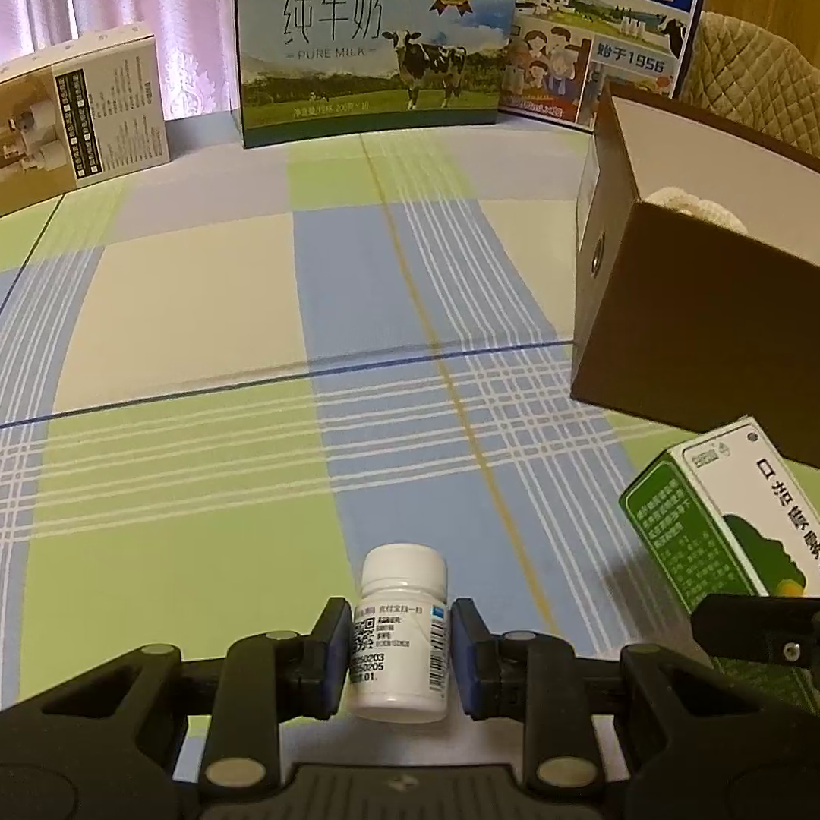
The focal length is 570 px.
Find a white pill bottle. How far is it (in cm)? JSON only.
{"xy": [399, 656], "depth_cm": 13.6}
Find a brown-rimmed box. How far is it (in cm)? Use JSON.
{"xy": [715, 324], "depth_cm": 22.7}
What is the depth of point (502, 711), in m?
0.10
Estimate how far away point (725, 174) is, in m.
0.36
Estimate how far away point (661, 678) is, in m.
0.08
